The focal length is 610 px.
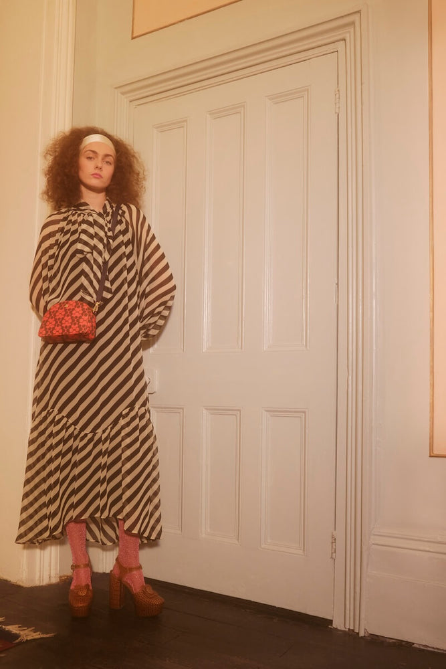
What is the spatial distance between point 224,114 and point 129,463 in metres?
1.47

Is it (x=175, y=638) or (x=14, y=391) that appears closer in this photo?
(x=175, y=638)

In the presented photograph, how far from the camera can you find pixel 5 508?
8.61 feet

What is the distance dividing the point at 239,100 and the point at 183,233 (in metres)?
0.59

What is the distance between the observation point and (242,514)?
236cm

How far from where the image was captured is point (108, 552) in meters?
2.67

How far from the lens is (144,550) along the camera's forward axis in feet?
8.50

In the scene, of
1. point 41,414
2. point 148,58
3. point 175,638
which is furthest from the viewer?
point 148,58

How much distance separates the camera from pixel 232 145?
2.55 m

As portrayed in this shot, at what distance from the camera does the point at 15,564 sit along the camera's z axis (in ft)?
8.36

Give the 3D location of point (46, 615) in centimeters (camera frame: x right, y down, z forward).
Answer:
(-62, 99, 216)

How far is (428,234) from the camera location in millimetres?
2059

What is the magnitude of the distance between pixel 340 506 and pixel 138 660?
82 cm

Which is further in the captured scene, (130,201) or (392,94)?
(130,201)

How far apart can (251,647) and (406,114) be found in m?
1.83

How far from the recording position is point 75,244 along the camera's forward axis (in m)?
2.27

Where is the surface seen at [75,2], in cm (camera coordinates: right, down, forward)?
(-67, -150, 279)

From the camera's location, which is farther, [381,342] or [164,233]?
[164,233]

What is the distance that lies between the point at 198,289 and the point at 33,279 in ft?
2.18

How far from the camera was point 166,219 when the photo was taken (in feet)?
8.83

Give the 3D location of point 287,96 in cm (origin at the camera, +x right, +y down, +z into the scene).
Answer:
(26, -94, 242)

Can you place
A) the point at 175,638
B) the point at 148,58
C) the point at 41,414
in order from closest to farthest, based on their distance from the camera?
1. the point at 175,638
2. the point at 41,414
3. the point at 148,58

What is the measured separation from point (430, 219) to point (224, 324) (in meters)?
0.89
